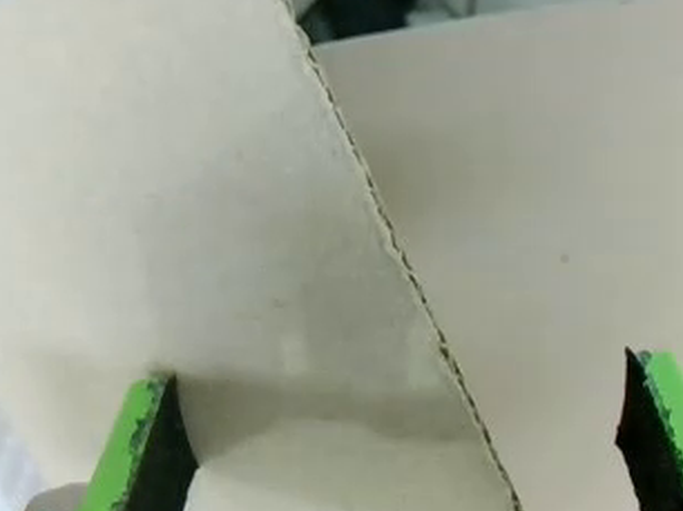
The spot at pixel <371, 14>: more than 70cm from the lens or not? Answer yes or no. Yes
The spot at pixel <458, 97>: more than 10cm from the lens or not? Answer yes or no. Yes
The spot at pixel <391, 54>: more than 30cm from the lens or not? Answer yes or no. No
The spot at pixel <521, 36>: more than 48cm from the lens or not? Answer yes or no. No
